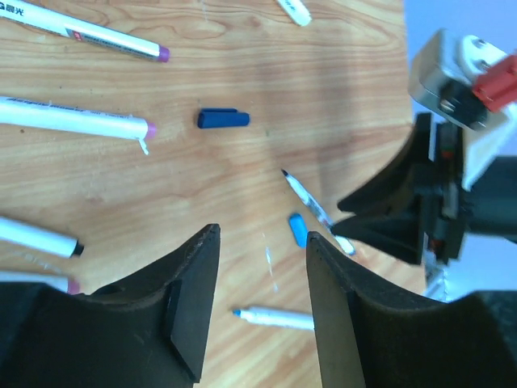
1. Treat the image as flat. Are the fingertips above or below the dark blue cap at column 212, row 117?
Below
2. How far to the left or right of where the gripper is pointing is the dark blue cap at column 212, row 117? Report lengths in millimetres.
Left 37 millimetres
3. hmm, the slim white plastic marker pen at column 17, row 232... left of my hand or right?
Left
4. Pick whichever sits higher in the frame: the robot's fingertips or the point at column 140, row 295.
The robot's fingertips
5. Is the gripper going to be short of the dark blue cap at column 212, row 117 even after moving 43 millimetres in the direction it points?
Yes
